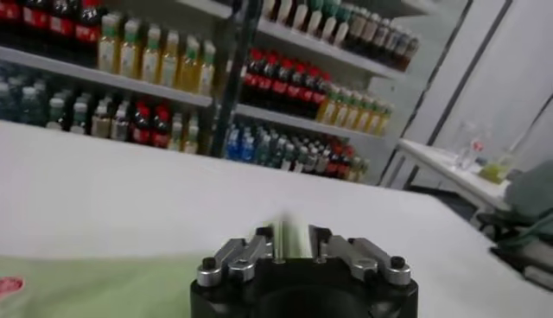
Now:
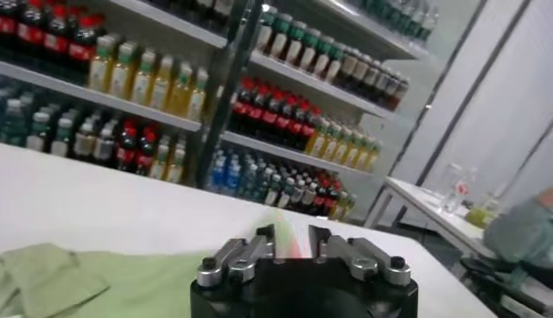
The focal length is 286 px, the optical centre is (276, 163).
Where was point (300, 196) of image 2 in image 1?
[313, 164]
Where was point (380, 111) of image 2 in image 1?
[390, 73]
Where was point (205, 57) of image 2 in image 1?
[209, 29]
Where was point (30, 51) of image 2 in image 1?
[37, 36]
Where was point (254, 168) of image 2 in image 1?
[267, 139]
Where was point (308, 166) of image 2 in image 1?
[320, 134]
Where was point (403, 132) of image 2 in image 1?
[414, 94]
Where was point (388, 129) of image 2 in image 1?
[399, 91]
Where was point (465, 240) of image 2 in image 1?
[481, 195]
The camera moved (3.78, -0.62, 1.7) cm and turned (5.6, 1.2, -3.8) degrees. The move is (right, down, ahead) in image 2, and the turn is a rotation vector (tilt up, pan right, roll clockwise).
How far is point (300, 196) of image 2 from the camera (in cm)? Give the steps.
Match in image 1: (313, 164)
Lens distortion: small
With the camera's turn undone = (313, 164) rotated by (-5.6, -1.2, 3.8) degrees = (306, 194)
Disparity in x = 306 − 300 = 6 px, too small to triangulate
Estimated depth ≈ 147.5 cm
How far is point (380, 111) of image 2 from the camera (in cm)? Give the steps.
Match in image 1: (390, 73)
Lens distortion: small
With the camera's turn undone = (390, 73) rotated by (-5.6, -1.2, 3.8) degrees = (385, 111)
Disparity in x = 385 − 380 = 5 px, too small to triangulate
Estimated depth ≈ 145.1 cm
